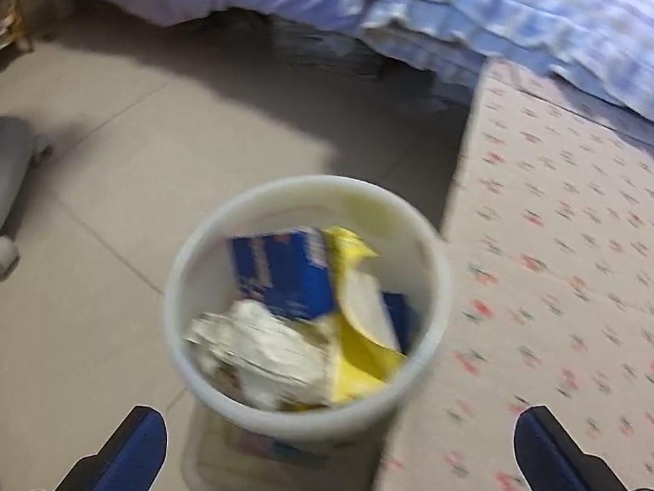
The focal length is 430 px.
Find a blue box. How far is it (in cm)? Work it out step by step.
Pixel: (284, 267)
Edges: (275, 232), (290, 318)
Apparent span = √((290 - 275)² + (318 - 232)²) = 87 px
Physical span ≈ 5.8 cm
Distance from the camera = focal length · physical span / apparent span = 430 · 5.8 / 87 = 28.7 cm
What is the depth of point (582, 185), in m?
0.358
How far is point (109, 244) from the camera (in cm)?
66.1
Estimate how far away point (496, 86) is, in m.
0.430
